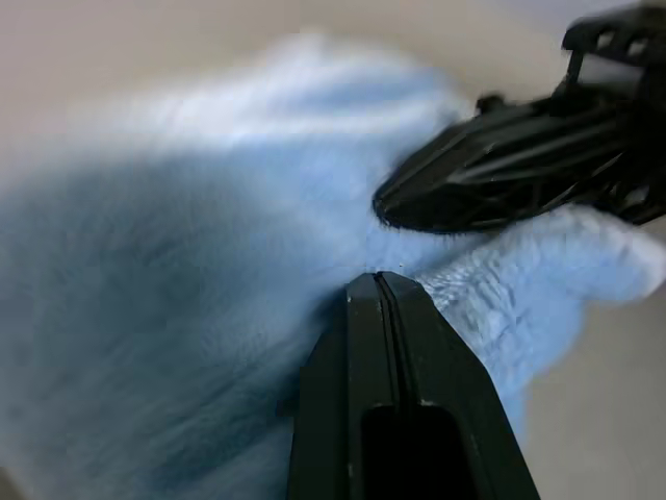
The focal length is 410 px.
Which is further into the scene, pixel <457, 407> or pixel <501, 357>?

Pixel <501, 357>

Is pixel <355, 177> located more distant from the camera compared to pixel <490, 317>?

Yes

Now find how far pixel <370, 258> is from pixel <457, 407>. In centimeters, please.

Approximately 5.1 cm

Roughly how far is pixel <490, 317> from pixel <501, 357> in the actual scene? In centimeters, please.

Approximately 0.9 cm

